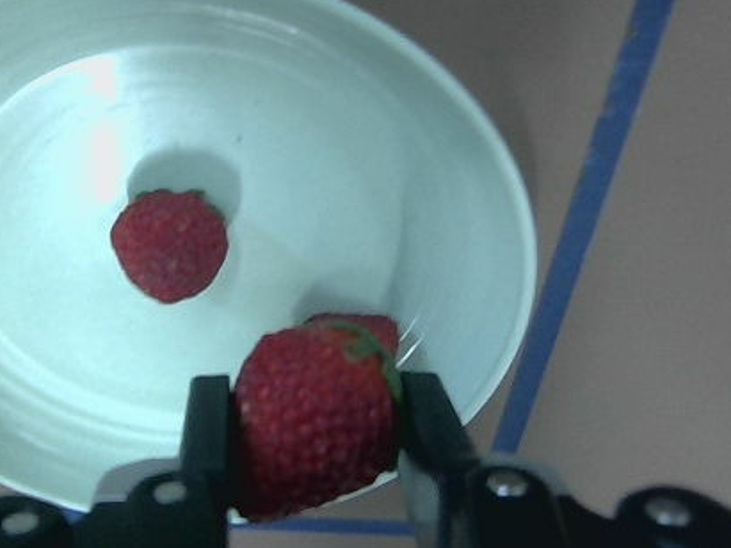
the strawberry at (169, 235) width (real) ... 3.0 cm
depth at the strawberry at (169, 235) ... 21.4 cm
